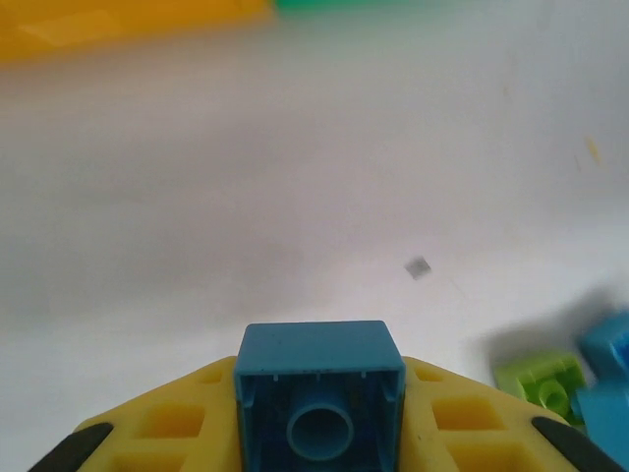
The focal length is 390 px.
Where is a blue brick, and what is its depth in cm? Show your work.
Position in the image: (319, 385)
Opposite edges: (237, 396), (403, 396)
Size in pixels = 403 - 237 = 166 px
Real size ≈ 3.1 cm
Depth = focal length · real size / size in pixels = 390 · 3.1 / 166 = 7.3 cm
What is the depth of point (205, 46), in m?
0.195
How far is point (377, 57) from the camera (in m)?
0.204
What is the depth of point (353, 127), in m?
0.199
